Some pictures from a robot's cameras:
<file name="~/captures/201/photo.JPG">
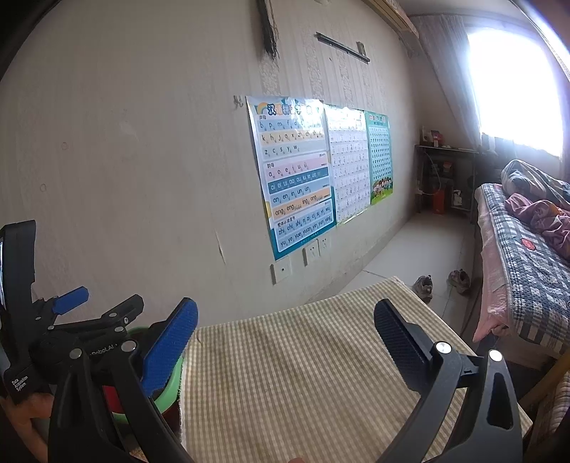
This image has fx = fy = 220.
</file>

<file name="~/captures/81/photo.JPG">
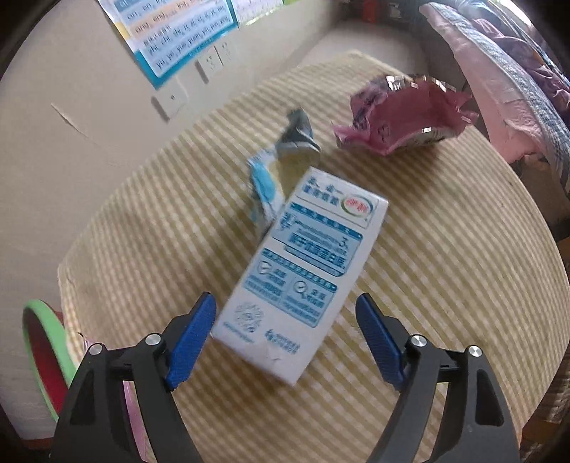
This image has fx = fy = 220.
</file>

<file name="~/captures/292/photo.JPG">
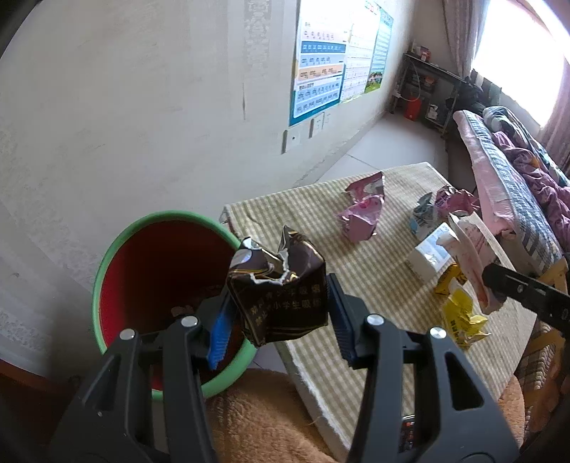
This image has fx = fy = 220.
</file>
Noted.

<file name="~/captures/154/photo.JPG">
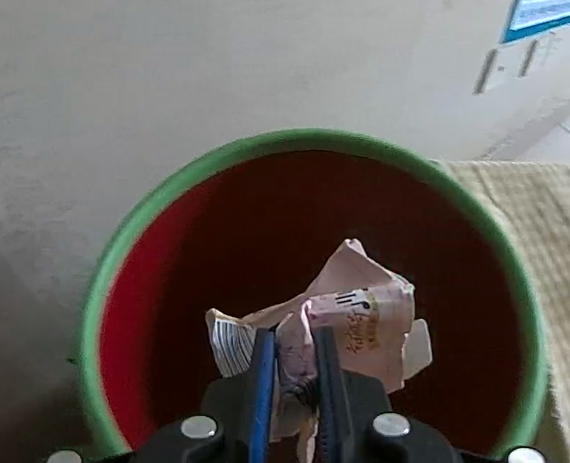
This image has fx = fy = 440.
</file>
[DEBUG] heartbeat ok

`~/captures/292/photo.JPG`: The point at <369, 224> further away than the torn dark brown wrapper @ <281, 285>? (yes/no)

yes

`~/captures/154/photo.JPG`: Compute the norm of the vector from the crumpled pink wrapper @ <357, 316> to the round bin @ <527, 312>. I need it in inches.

5.2 in

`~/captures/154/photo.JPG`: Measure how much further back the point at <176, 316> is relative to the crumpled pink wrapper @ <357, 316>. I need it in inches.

6.9 in

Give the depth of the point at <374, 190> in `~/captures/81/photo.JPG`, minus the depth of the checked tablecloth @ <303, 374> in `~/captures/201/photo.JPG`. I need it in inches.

-6.6 in

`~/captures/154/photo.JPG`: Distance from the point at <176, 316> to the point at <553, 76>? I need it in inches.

39.7 in

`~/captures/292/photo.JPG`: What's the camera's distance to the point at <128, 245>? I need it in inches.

10.4 in

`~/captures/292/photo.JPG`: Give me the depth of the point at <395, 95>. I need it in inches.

68.7 in

